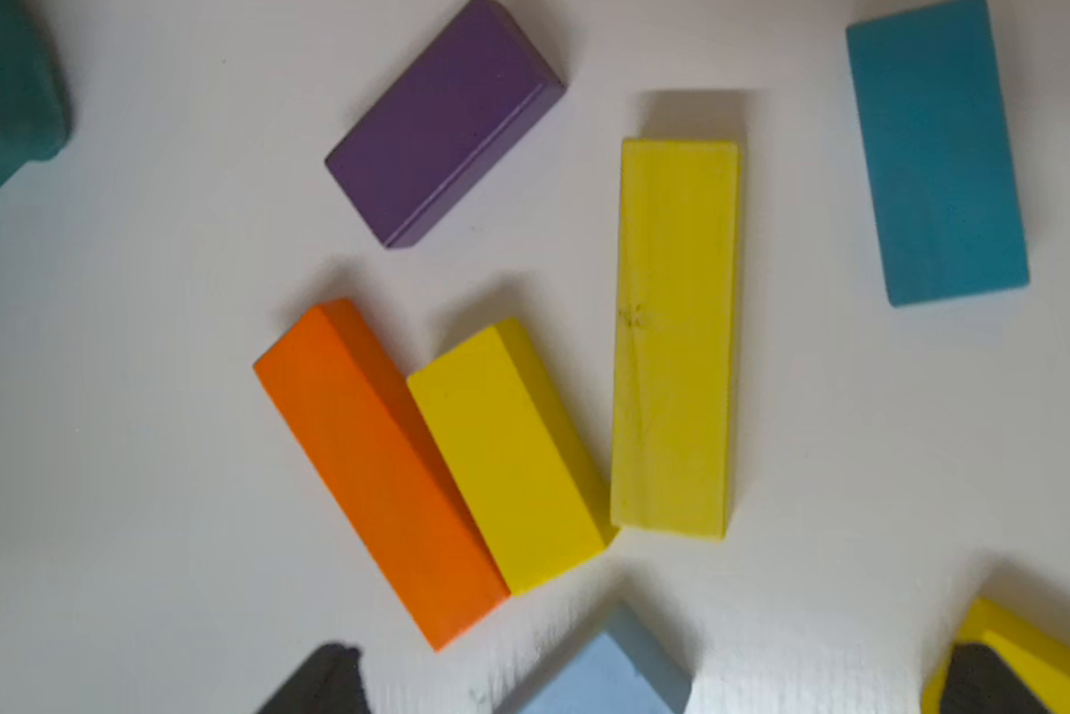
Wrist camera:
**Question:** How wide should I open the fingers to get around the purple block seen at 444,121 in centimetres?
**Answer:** 3.3cm

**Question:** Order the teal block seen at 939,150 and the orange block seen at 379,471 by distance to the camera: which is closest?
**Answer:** the teal block

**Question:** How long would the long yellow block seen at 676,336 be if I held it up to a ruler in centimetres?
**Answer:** 9.0cm

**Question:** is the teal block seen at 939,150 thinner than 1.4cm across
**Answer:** no

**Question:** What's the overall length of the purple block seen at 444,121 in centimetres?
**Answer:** 6.2cm

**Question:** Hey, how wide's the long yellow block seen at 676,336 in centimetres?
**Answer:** 2.9cm

